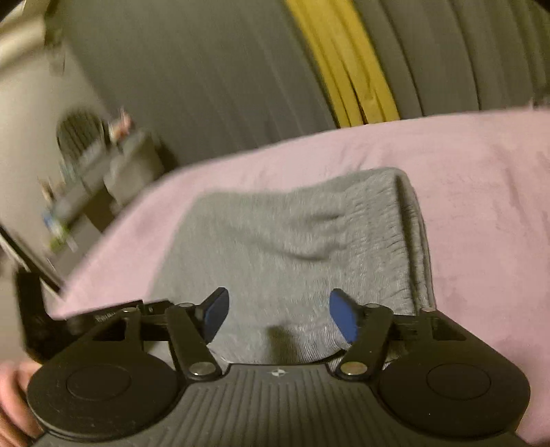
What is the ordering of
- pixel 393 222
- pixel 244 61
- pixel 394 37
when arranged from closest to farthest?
1. pixel 393 222
2. pixel 394 37
3. pixel 244 61

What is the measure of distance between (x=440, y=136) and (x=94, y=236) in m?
1.831

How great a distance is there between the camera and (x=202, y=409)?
0.042 m

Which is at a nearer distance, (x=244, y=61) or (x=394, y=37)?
(x=394, y=37)

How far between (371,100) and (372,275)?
3.485ft

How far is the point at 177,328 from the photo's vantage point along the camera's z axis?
75 millimetres

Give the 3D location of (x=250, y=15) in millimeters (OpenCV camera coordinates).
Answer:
(-125, -981, 840)

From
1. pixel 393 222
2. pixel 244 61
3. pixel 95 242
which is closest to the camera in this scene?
pixel 393 222

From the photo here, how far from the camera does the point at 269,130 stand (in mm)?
1269

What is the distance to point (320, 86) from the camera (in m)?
1.025

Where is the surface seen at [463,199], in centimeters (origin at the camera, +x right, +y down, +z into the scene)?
(21.6, -3.7, 23.5)

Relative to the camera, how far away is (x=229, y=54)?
1.023 m

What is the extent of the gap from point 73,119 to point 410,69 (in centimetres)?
253.9

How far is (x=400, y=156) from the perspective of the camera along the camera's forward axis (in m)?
0.349

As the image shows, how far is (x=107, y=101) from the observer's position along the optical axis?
5.256 feet

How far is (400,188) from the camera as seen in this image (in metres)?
0.200

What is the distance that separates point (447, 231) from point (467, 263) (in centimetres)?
4.7

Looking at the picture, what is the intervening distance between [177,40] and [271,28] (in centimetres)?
57.3

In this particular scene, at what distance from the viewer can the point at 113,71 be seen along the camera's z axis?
1330 millimetres

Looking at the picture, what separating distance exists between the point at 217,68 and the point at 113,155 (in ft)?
3.363

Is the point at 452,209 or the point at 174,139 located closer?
the point at 452,209

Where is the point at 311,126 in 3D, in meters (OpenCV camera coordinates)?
(0.168, -0.515, 1.170)

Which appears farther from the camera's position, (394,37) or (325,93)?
(325,93)
